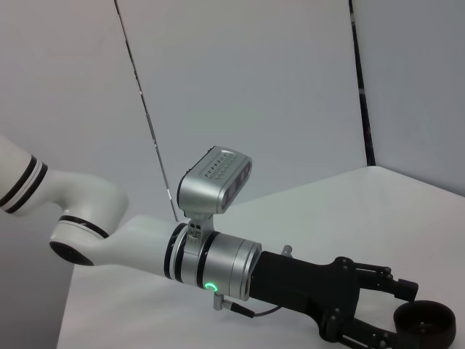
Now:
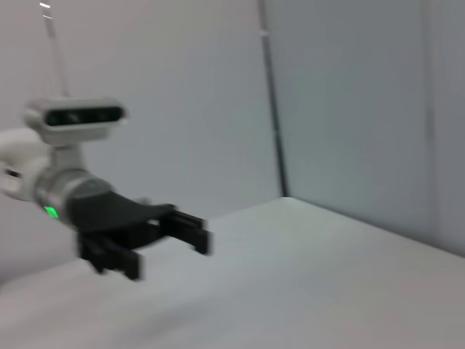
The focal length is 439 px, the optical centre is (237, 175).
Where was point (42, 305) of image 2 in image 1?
[113, 278]
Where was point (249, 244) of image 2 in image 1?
[329, 221]
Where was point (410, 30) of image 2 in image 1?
out of view
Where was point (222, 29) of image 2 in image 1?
out of view
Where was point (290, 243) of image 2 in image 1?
[378, 221]
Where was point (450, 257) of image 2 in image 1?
out of view
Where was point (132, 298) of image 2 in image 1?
hidden
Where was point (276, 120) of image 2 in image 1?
[362, 78]
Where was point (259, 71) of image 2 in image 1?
[343, 22]
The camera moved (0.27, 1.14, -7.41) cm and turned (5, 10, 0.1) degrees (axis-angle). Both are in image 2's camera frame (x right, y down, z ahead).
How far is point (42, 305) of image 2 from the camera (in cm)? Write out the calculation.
In image 1: (113, 278)
Lens distortion: small
Without the rotation = (113, 278) rotated by (-5, -10, -0.1) degrees = (21, 329)
Parallax in y = 329 - 305 = 24 px
Pixels from centre = 329 - 175 = 154 px
Depth = (focal length * move down - pixels from centre * move ahead) / parallax = (439 * 1.14 - 154 * (-7.41)) / 24 = (500.46 - (-1141.14)) / 24 = 1641.6 / 24 = 68.4 cm
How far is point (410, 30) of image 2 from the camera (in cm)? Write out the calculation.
In image 1: out of view, so can't triangulate
Depth ~ 60.3 cm
